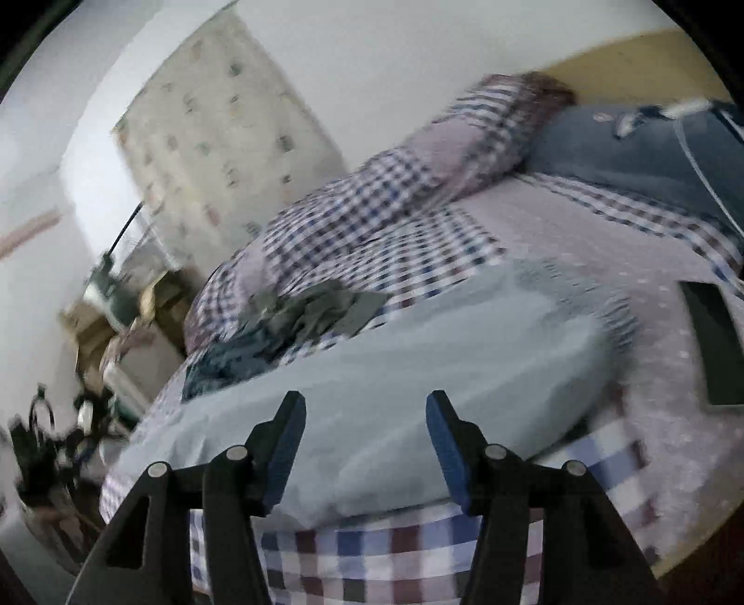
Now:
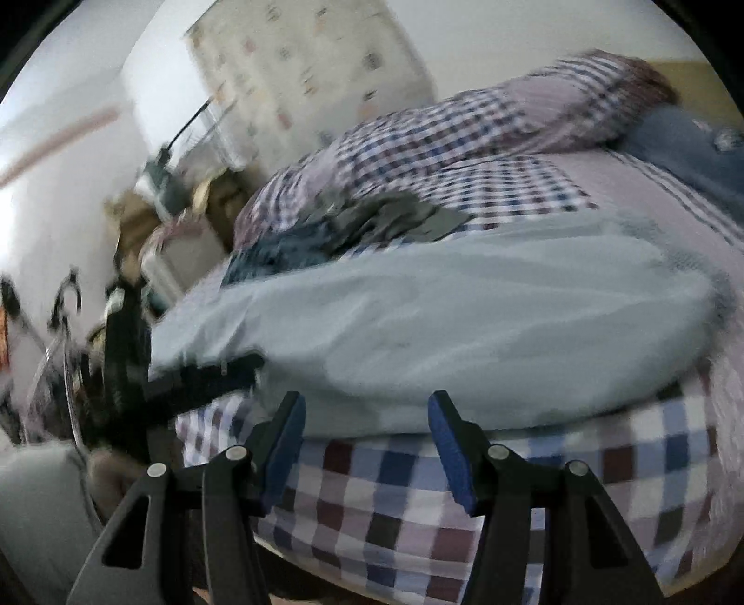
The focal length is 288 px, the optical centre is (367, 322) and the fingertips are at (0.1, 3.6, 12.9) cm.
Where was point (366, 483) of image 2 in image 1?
[331, 558]
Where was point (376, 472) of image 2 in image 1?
[335, 548]
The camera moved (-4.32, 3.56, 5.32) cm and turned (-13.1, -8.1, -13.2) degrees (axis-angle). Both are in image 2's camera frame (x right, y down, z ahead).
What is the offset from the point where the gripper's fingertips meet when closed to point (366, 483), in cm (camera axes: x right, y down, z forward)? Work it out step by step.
Same point in image 1: (331, 558)
Lens distortion: too large to triangulate
Estimated depth ≈ 18.7 cm
Right of the camera ≈ -0.1 cm
Down from the camera ≈ 11.8 cm
From the fingertips = (right, down, depth) - fingertips = (-0.1, 11.8, 18.7) - (0.1, 3.6, 12.9) = (-0.2, 8.2, 5.8) cm
Between the fingers? no
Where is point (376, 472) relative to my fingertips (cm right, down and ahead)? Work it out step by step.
Same point in image 1: (335, 548)
Lens distortion: too large to triangulate
Estimated depth ≈ 18.9 cm
Right of the camera ≈ 0.7 cm
Down from the camera ≈ 10.8 cm
From the fingertips = (right, down, depth) - fingertips = (0.7, 10.8, 18.9) - (0.1, 3.6, 12.9) = (0.6, 7.2, 6.0) cm
Between the fingers? no
